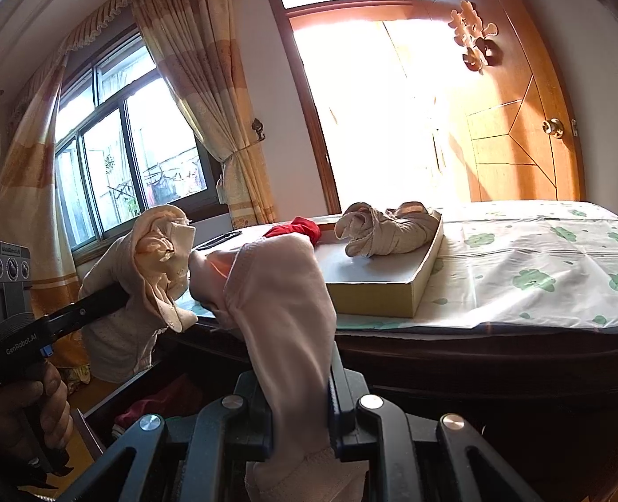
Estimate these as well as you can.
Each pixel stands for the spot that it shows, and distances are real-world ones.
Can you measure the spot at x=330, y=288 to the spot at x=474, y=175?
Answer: The estimated distance from the spot at x=474, y=175 to the spot at x=330, y=288 is 126.1 centimetres.
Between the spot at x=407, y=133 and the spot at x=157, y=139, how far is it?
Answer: The spot at x=157, y=139 and the spot at x=407, y=133 are 227.3 centimetres apart.
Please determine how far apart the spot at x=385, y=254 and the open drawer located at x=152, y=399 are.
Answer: The spot at x=385, y=254 and the open drawer located at x=152, y=399 sit about 35.4 centimetres from each other.
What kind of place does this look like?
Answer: A room in a home
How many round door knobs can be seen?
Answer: One
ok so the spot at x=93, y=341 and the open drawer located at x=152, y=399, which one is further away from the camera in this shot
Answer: Of the pair the spot at x=93, y=341 and the open drawer located at x=152, y=399, the one farther out is the open drawer located at x=152, y=399.
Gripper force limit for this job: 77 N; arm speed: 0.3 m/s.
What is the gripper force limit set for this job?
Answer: The gripper force limit is 77 N.
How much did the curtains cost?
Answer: Can't tell from the photo
